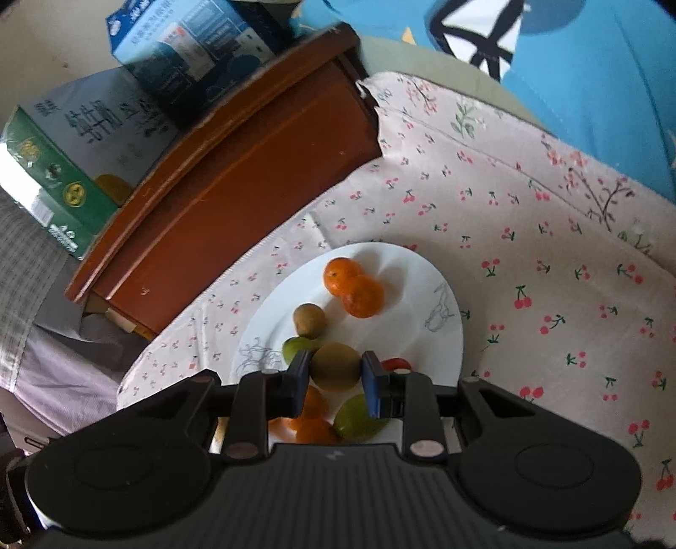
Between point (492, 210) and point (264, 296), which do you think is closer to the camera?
point (492, 210)

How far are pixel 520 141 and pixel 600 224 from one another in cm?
6.8

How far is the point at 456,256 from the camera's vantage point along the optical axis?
23.3 cm

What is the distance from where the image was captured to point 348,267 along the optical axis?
24.8cm

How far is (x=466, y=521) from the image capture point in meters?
0.036

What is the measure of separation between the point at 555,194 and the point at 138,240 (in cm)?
41.7

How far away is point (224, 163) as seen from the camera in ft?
1.031

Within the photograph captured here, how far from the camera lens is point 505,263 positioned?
0.204 metres

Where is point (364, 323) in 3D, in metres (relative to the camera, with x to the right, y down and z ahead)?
(0.023, 0.030, 0.241)

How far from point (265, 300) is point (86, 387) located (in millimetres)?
540

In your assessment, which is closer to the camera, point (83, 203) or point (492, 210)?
point (492, 210)

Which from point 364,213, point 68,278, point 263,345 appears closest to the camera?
point 263,345

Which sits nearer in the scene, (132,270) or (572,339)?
(572,339)

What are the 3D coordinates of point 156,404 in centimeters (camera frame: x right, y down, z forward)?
(-4.7, 3.2, 7.0)

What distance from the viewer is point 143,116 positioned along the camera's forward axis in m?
0.402

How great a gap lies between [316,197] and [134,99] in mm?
382

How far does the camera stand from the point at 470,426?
0.069 m

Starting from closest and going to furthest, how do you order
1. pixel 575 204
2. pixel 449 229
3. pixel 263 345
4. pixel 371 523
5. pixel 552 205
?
pixel 371 523, pixel 575 204, pixel 552 205, pixel 449 229, pixel 263 345

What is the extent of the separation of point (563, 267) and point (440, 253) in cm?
10.1

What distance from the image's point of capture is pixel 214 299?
39.0 cm

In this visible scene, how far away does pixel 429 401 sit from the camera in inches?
3.05

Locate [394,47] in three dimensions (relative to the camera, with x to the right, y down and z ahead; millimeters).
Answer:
(51, -199, 206)

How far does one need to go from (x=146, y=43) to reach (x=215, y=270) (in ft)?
1.420
